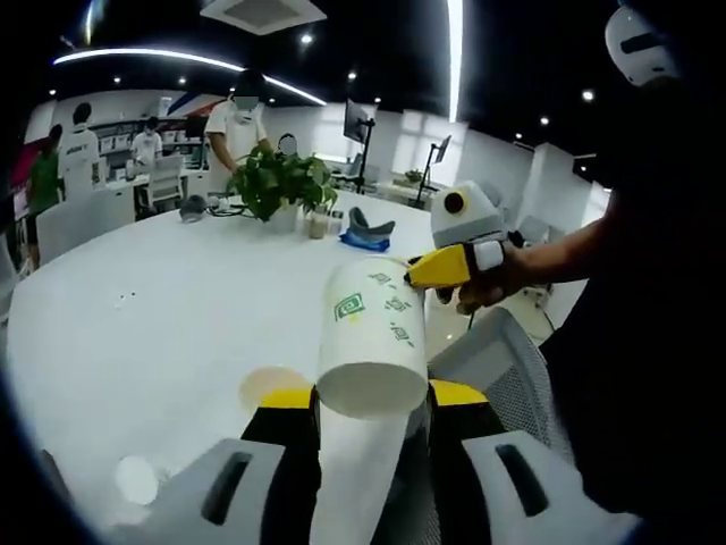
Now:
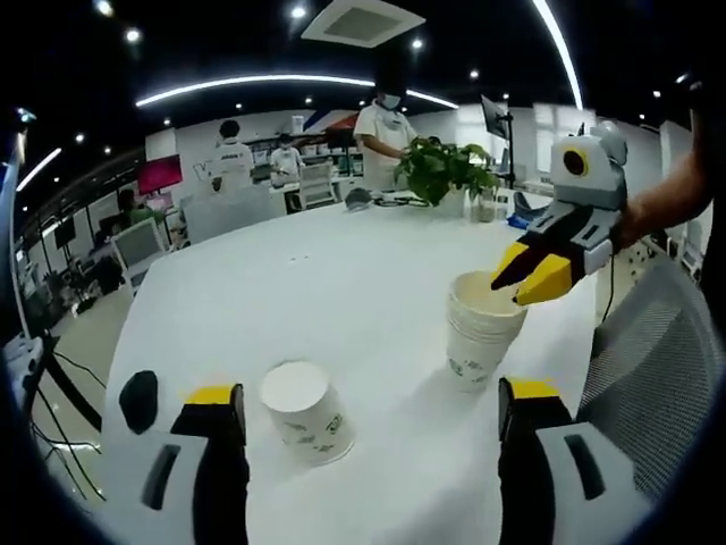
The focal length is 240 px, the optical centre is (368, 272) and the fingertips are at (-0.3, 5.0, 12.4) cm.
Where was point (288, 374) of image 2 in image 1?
[131, 473]
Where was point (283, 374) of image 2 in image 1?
[127, 470]
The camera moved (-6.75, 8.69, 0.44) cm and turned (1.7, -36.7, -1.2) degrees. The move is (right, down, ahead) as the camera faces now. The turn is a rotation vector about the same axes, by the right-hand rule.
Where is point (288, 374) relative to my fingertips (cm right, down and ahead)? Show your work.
In image 1: (131, 473)
Lens distortion: too large to triangulate
Depth by eye ~ 16.1 cm
Right of the camera ~ -6.0 cm
Down from the camera ~ 7.7 cm
From the fingertips = (right, down, depth) - fingertips = (-6.0, 7.7, 16.1) - (-0.3, 5.0, 12.4) = (-5.7, 2.7, 3.7) cm
If I closed now, would that point be between the fingertips? no
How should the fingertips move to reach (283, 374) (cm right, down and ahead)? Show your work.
In image 1: (127, 470)
Lens distortion: too large to triangulate
Depth by eye ~ 16.2 cm
Right of the camera ~ -6.5 cm
Down from the camera ~ 7.7 cm
From the fingertips = (right, down, depth) - fingertips = (-6.5, 7.7, 16.2) - (-0.3, 5.0, 12.4) = (-6.2, 2.7, 3.8) cm
If I closed now, would that point be between the fingertips? no
